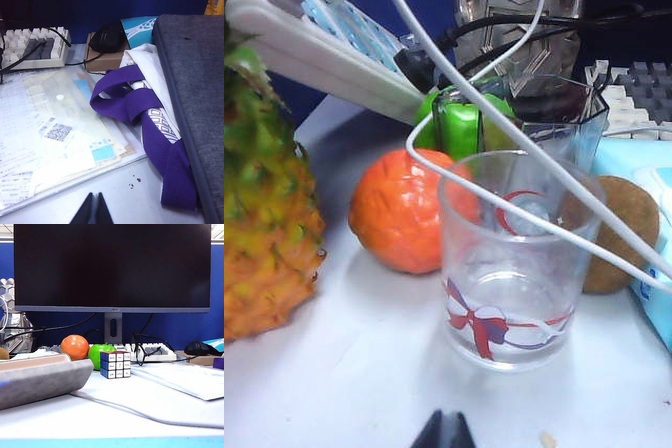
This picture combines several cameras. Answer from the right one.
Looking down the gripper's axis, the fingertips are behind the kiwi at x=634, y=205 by 17 cm.
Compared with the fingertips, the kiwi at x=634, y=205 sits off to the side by 9 cm right.
